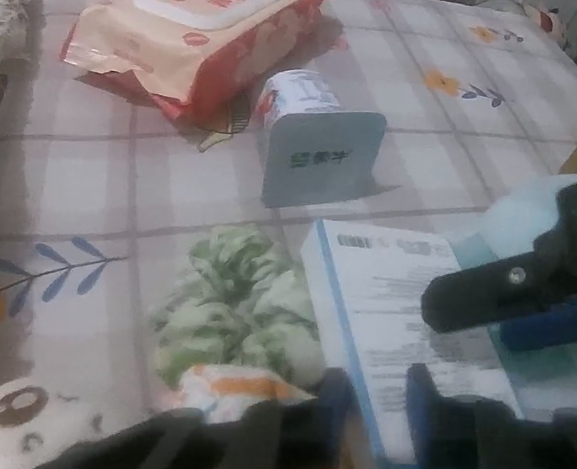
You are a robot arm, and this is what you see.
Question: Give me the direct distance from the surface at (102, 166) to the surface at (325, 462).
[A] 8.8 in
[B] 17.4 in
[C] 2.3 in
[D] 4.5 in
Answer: A

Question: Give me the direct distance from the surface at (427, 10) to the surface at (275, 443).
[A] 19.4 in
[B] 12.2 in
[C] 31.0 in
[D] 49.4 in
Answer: A

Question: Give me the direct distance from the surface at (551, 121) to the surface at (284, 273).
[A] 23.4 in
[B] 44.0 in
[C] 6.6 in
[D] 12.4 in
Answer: D

